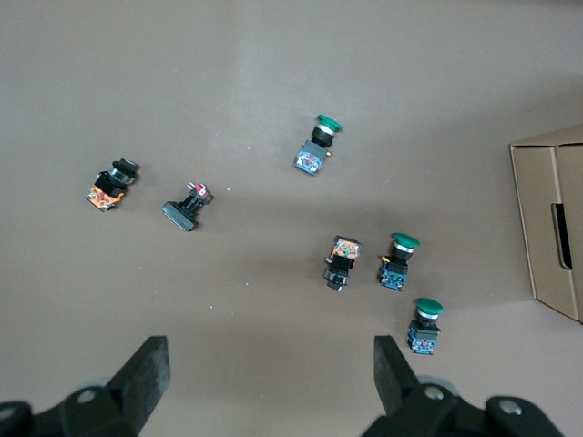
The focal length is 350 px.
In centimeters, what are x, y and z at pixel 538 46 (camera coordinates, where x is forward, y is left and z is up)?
(47.8, -33.5, 23.7)

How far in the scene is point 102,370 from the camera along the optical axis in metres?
0.56

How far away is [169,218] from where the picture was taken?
0.52 m

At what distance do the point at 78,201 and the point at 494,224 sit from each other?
2.014ft

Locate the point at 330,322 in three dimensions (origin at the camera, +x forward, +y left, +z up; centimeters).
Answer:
(54.6, -5.6, -15.9)

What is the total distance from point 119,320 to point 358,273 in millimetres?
376

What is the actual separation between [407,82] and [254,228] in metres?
0.30

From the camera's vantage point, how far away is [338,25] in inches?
18.63

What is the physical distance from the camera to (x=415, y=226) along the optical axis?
1.706 ft

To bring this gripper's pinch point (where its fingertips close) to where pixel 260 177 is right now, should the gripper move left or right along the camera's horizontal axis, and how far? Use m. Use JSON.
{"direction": "left", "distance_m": 0.037}

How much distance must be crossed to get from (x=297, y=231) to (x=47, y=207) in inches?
14.56

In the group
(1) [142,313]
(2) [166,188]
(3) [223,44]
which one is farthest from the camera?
(1) [142,313]

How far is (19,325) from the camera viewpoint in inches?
21.50

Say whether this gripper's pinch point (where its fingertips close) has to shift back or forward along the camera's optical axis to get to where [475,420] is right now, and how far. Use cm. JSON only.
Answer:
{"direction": "back", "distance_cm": 6.6}

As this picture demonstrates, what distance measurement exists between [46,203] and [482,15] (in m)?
0.67

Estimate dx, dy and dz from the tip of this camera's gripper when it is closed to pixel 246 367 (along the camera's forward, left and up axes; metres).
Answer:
(0.396, 0.065, -0.175)

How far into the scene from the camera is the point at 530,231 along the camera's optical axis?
50.4 centimetres

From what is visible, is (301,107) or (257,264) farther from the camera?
(257,264)

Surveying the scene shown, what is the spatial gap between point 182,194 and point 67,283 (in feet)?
0.75

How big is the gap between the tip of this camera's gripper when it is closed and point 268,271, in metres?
0.37

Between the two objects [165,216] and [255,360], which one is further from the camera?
[255,360]

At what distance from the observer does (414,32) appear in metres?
0.47

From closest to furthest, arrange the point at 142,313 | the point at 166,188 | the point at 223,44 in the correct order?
the point at 223,44 < the point at 166,188 < the point at 142,313

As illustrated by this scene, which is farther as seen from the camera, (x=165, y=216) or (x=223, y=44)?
(x=165, y=216)

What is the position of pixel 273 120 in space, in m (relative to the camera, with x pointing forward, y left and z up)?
(0.495, 0.028, 0.139)

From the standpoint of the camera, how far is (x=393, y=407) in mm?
117

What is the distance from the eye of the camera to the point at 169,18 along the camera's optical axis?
1.546 feet
